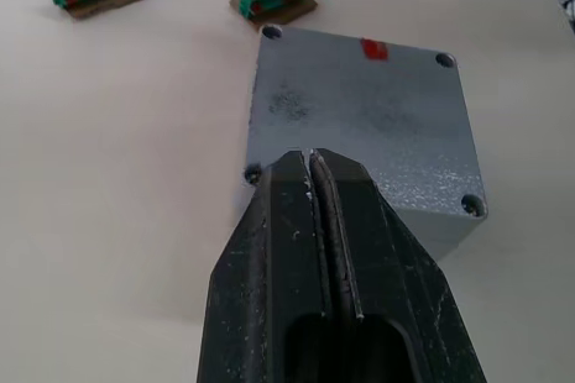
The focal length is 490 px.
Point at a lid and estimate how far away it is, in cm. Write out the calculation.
Position in the image: (361, 96)
Opposite edges: (252, 103), (471, 138)
Size in the image = √((471 - 252)² + (138 - 103)²) = 222 px
Actual size ≈ 7.3 cm
Depth = focal length × actual size / size in the image = 490 × 7.3 / 222 = 16.1 cm
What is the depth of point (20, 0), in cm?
23.5
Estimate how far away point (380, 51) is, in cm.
16.8
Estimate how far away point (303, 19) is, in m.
0.257
